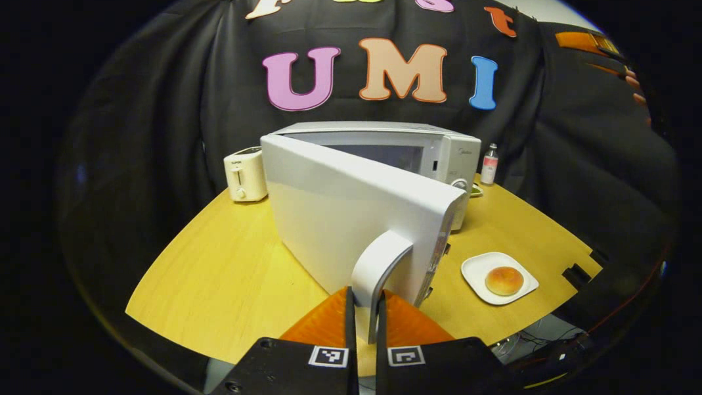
Point to the white plate, then give the depth in cm. Answer "unknown" if you can't see it.
[475, 271], 30 cm
Where in the image do you see the microwave, and how far from the camera (in cm)? Answer "unknown" if you can't see it.
[367, 188], 14 cm
Kindly provide the distance between the surface at [440, 272] and the surface at [506, 159]. In cm, please. Roughly is fine.
83 cm
Measure the straight-line distance from the surface at [381, 85] to the surface at [256, 106]. In cm, please. Roughly is fine.
47 cm
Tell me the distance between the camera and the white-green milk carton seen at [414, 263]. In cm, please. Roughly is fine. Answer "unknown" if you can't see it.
unknown
Depth to the round bun, please. In cm, please. Roughly is fine. Answer "unknown" if you can't see it.
25 cm
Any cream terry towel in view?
Nope
